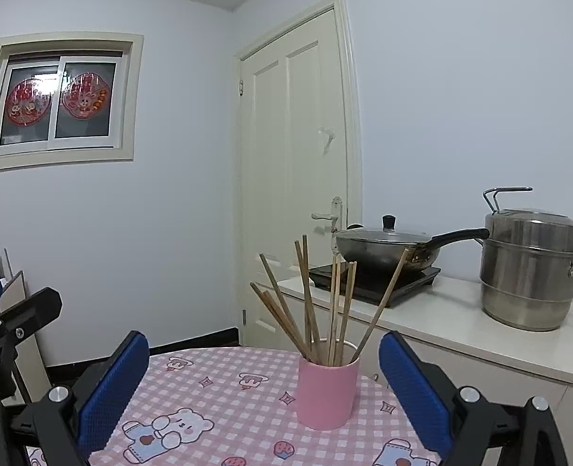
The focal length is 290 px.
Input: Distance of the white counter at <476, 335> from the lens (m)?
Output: About 0.437 metres
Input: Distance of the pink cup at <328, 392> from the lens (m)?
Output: About 0.315 metres
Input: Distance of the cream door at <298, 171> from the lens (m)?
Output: About 1.416 metres
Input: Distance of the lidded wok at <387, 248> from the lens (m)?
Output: About 0.676 metres
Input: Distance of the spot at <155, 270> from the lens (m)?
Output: About 1.583 metres
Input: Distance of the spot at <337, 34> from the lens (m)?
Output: About 1.122 metres
